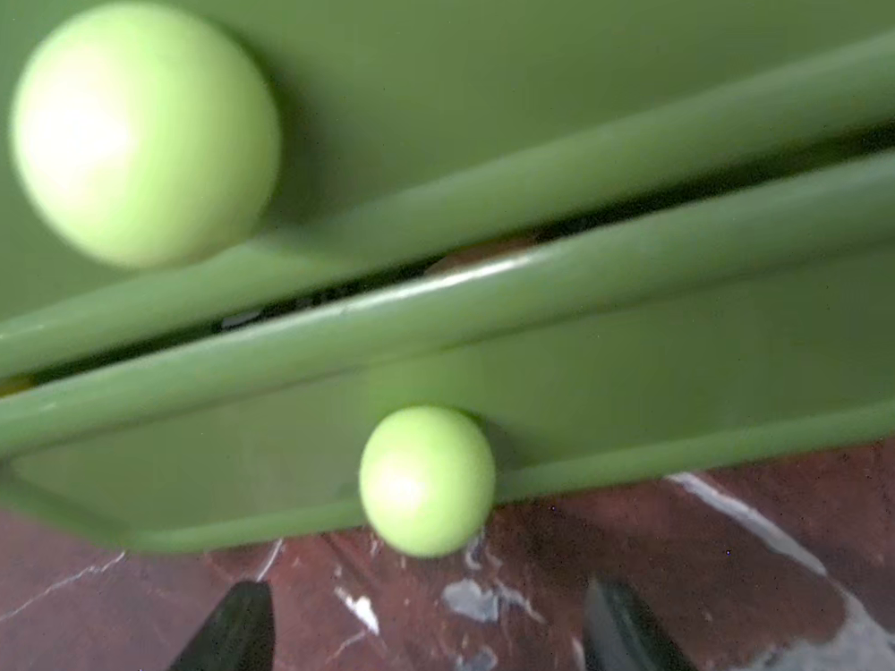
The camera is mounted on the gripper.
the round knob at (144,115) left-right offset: Left 1 in
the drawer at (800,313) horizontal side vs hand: Right
